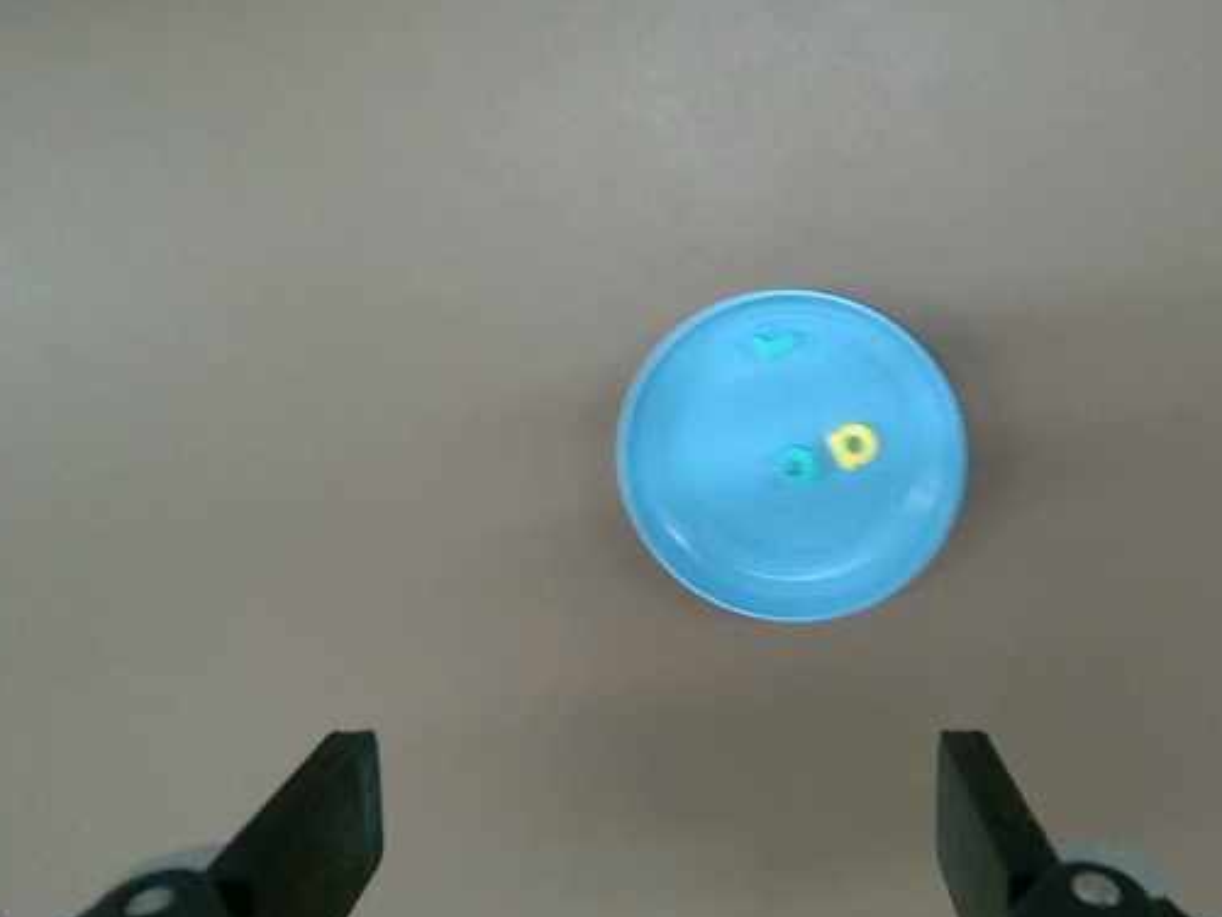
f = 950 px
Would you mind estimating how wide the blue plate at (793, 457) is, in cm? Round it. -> Approx. 20cm
